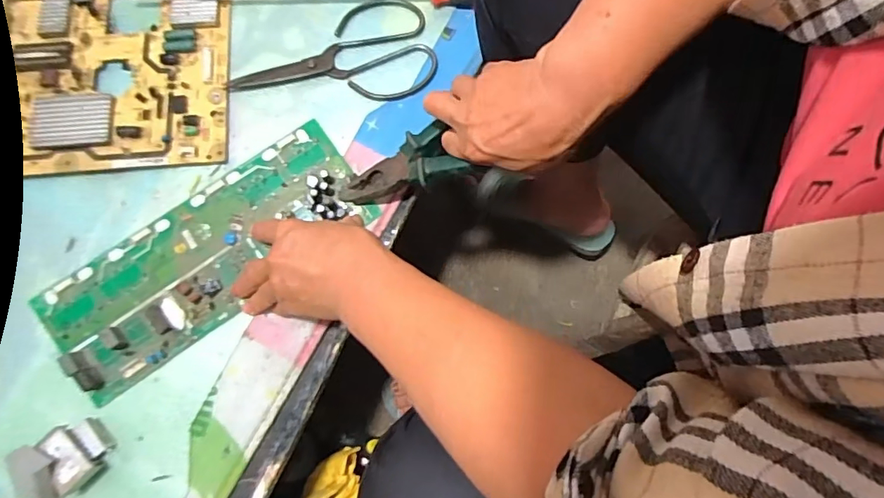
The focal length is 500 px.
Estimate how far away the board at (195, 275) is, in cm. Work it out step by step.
Opposite edges: (57, 359), (348, 164)
Physical span ~ 31.2 cm
Apparent span = sqrt((348 - 57)**2 + (359 - 164)**2) = 350 px
Depth = focal length * physical span / apparent span = 500 * 31.2 / 350 = 44.6 cm
